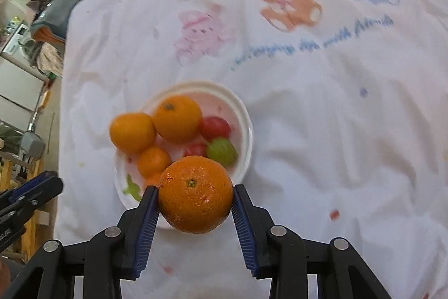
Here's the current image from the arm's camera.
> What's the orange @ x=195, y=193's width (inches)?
1.6
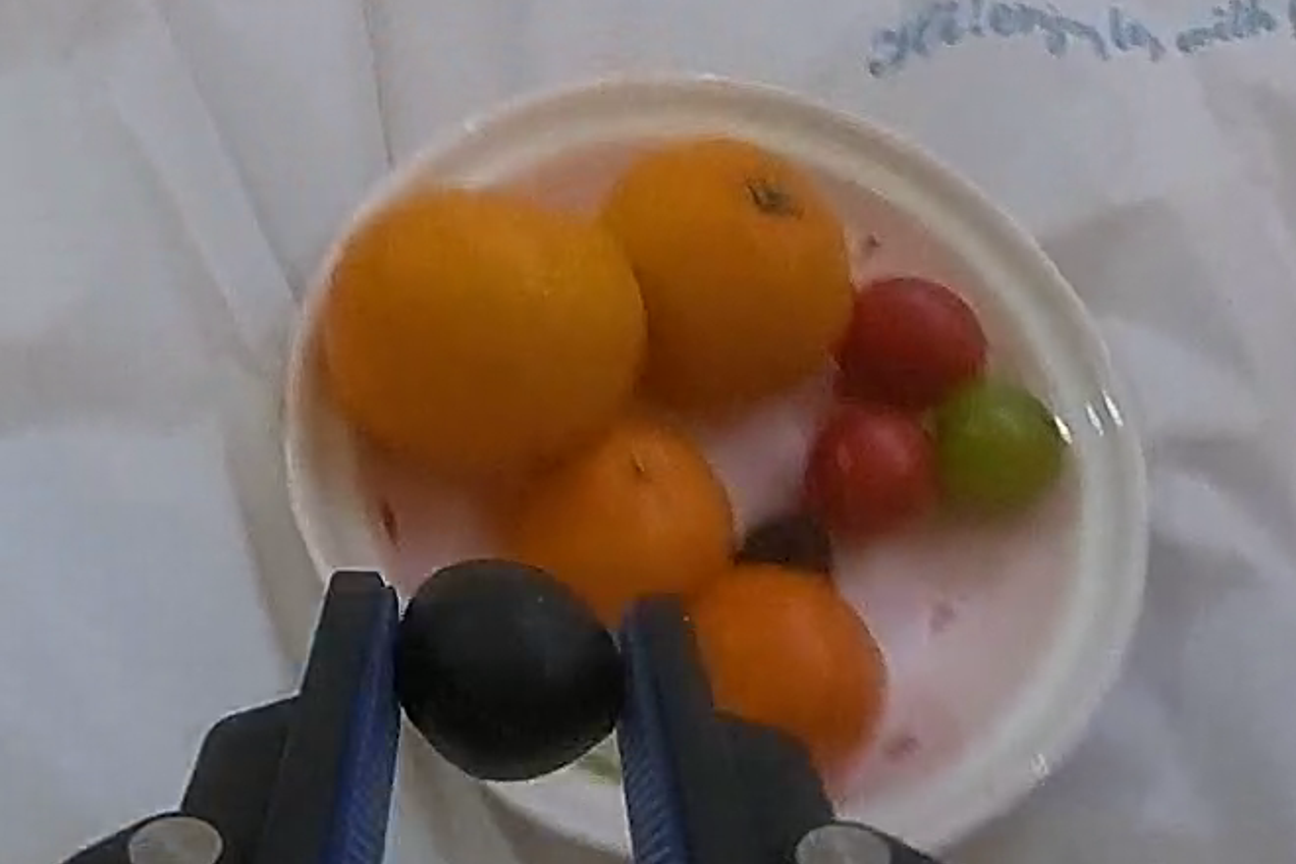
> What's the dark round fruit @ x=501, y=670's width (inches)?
0.9
